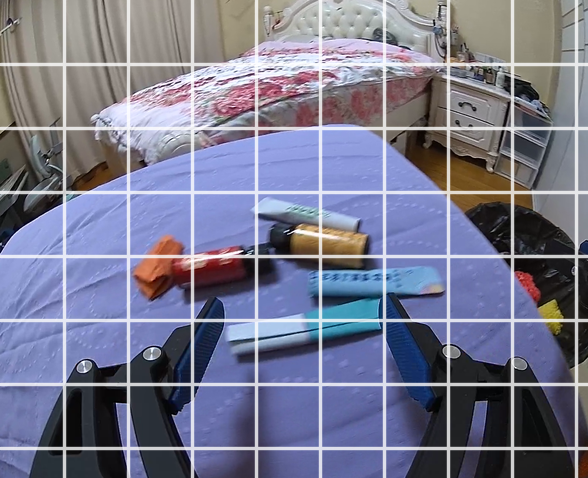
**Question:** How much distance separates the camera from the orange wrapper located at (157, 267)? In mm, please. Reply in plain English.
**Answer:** The camera is 178 mm from the orange wrapper located at (157, 267).

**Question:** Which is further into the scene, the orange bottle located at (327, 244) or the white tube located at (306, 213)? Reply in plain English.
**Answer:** the white tube

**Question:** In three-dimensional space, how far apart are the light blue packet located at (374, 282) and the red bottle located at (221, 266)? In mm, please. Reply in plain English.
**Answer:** I get 99 mm.

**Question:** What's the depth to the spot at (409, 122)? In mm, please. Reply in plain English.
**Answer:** Somewhere near 1278 mm.

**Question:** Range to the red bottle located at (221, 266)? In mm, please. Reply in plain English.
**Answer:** It's about 165 mm away.

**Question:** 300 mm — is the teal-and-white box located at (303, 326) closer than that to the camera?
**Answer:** yes

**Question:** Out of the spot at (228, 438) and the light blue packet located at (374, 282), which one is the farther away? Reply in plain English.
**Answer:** the light blue packet located at (374, 282)

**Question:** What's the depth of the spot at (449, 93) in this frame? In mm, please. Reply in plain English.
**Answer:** Its depth is about 1219 mm.

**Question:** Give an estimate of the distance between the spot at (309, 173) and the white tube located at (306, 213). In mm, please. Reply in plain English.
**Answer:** Straight line: 82 mm.

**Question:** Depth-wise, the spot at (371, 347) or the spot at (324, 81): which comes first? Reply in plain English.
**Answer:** The spot at (371, 347), I think.

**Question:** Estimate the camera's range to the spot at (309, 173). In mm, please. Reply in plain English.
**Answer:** It's roughly 267 mm from the lens.

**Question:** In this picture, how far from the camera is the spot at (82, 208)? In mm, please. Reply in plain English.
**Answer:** Somewhere near 293 mm.

